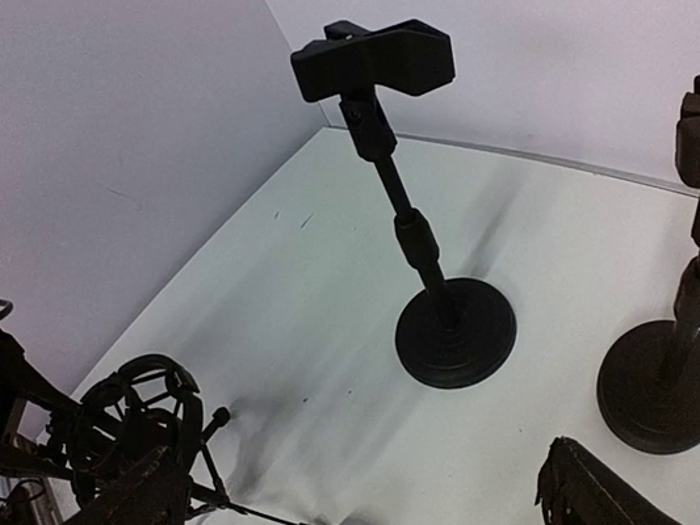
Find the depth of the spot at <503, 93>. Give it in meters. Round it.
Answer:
0.49 meters
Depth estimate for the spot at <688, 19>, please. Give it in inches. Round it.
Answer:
11 inches
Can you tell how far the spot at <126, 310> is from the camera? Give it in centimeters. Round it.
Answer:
62 centimeters
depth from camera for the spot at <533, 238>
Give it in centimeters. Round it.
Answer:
43 centimeters
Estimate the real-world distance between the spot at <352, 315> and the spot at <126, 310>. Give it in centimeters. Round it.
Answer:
38 centimeters
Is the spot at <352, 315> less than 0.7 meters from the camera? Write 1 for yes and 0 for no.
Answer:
1
